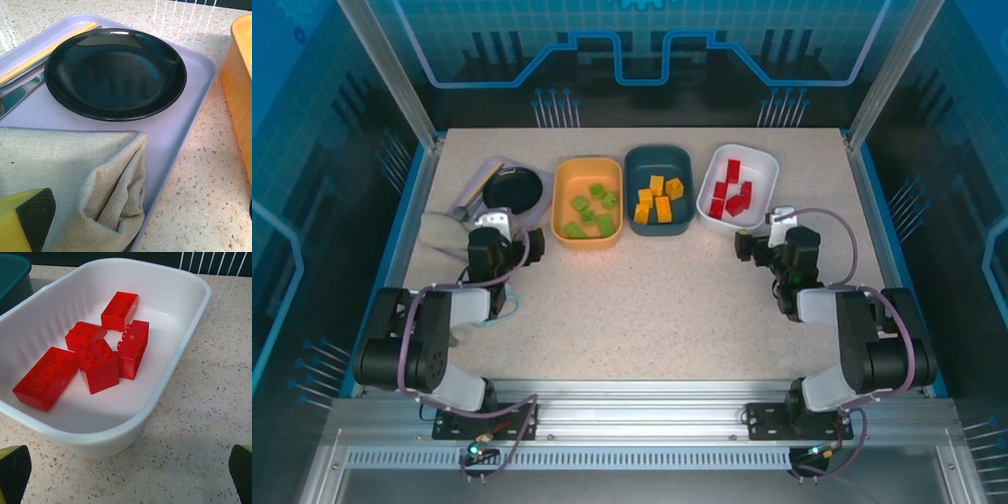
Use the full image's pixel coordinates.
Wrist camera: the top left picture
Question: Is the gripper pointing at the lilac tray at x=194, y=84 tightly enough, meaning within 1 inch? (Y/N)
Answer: N

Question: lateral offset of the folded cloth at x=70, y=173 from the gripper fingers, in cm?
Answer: My estimate is 6.0 centimeters left.

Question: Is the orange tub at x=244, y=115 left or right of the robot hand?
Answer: Hmm, right.

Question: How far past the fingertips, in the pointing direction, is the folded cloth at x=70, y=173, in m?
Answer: I'd say 0.049 meters.

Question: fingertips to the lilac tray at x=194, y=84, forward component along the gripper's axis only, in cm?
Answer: Estimated 17.6 centimeters.

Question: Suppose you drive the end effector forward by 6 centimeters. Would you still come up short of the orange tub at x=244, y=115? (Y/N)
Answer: Y

